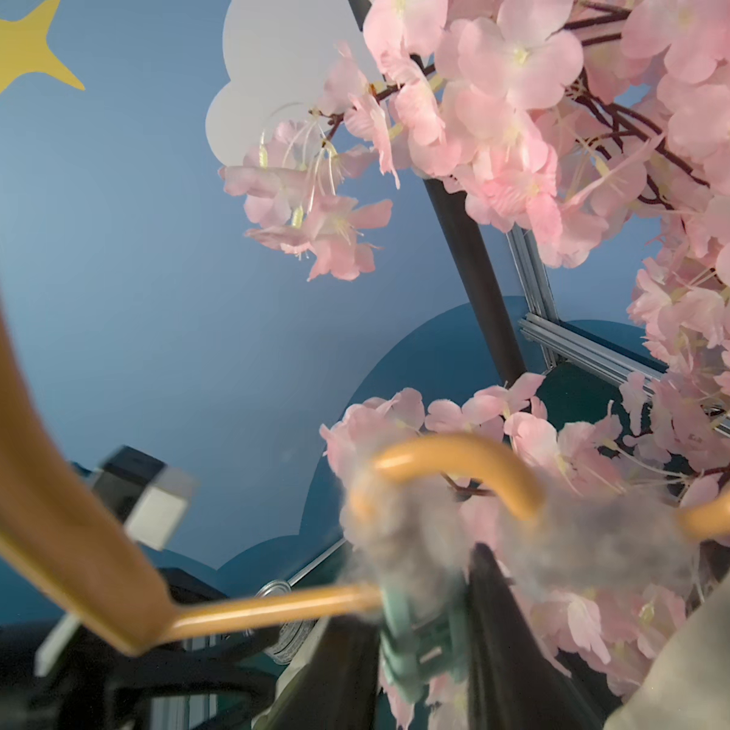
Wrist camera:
Q: depth of the teal clip located at (419, 645)
(Unit: inches) Answer in JSON.
A: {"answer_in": 3.0}
